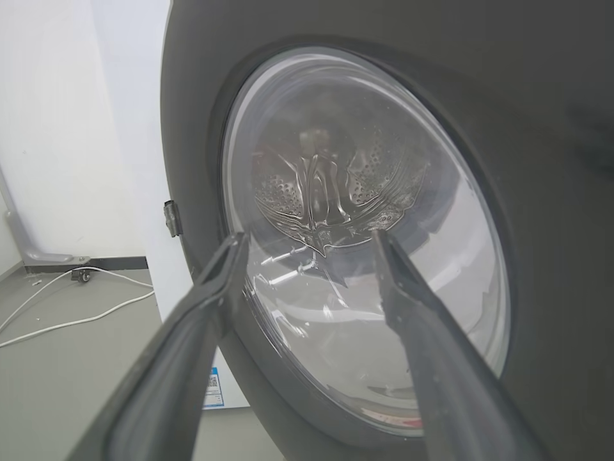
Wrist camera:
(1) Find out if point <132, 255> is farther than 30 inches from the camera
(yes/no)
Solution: Yes
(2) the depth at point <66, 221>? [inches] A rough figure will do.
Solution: Looking through the camera, point <66, 221> is about 42 inches away.
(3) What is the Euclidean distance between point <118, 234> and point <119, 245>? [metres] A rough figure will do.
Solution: The segment joining point <118, 234> and point <119, 245> has a length of 0.04 metres.
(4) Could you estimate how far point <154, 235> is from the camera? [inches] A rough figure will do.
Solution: Seen from the camera, point <154, 235> lies at a depth of 18 inches.
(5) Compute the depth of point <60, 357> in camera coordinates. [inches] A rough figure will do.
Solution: The camera is separated from point <60, 357> by 32 inches.
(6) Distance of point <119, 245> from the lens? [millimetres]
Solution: Along the camera's viewing axis, point <119, 245> is 1129 millimetres out.
